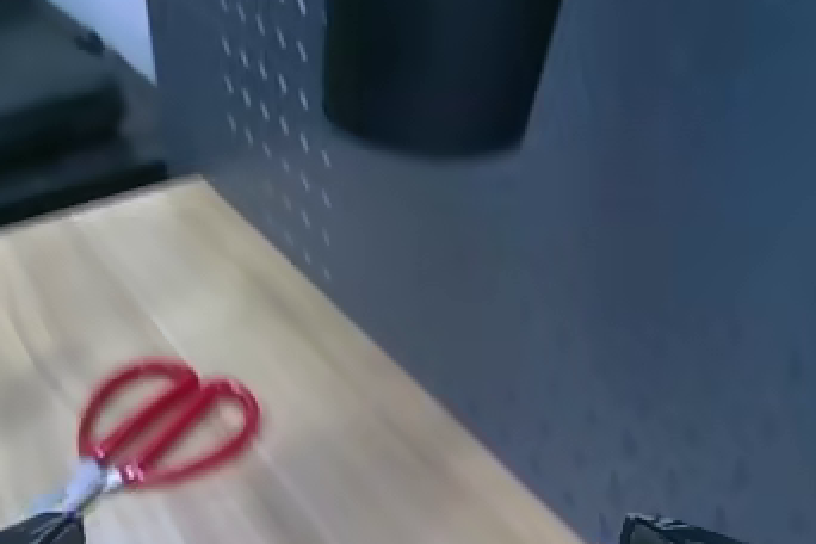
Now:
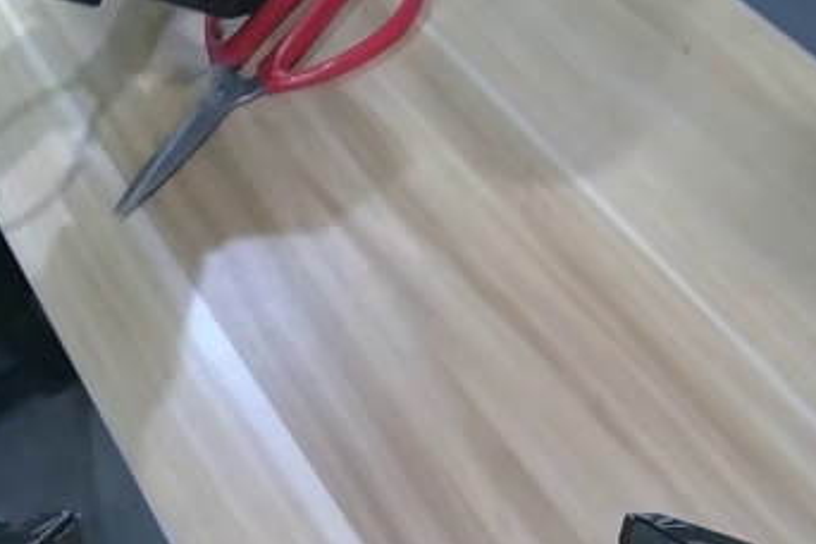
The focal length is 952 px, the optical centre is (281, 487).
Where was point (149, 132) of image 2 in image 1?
[18, 499]
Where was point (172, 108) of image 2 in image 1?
[42, 483]
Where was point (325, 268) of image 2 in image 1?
out of view
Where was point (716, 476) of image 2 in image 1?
out of view
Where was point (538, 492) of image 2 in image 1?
out of view
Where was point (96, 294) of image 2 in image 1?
out of view
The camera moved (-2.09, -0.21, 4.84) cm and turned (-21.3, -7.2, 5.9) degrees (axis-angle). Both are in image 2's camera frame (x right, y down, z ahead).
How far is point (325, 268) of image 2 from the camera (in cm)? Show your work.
Match in image 1: out of view, so can't triangulate
Depth ≈ 34.8 cm
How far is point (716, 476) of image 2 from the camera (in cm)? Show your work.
Match in image 1: out of view, so can't triangulate
Depth ≈ 28.9 cm
